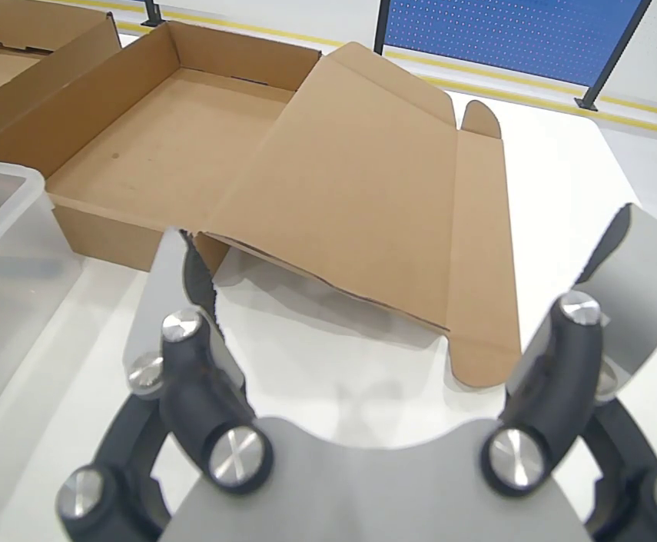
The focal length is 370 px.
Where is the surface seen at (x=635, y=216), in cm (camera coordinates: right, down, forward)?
(7.9, -1.3, 8.3)

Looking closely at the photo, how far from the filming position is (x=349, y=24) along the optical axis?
2.13 m

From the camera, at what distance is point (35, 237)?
0.868ft

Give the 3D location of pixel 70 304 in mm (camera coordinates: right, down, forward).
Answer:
(-197, 25, 312)

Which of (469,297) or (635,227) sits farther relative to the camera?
(469,297)

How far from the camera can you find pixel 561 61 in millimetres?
1977

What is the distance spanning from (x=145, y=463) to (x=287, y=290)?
241mm

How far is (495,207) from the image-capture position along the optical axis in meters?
0.38

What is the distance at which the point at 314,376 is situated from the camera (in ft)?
0.94

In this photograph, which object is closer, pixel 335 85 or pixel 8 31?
pixel 335 85

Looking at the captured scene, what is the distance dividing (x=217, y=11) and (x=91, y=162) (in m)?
2.48

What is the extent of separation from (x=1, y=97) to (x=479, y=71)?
2531 mm

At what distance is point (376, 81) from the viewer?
17.53 inches

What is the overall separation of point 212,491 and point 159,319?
4.5 centimetres

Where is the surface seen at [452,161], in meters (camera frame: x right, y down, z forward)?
(0.151, -0.131, 0.419)

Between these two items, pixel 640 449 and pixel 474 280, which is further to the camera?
pixel 474 280

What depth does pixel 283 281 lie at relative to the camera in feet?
1.08

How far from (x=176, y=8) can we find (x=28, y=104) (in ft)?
8.35

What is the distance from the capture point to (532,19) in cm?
182.0

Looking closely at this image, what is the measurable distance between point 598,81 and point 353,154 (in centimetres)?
261.8

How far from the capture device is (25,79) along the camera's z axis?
384 millimetres

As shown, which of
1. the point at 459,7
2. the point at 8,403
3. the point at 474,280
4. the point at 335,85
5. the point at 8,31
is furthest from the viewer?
the point at 459,7

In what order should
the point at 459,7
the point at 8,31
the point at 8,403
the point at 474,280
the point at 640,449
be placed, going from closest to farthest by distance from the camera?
the point at 640,449 < the point at 8,403 < the point at 474,280 < the point at 8,31 < the point at 459,7
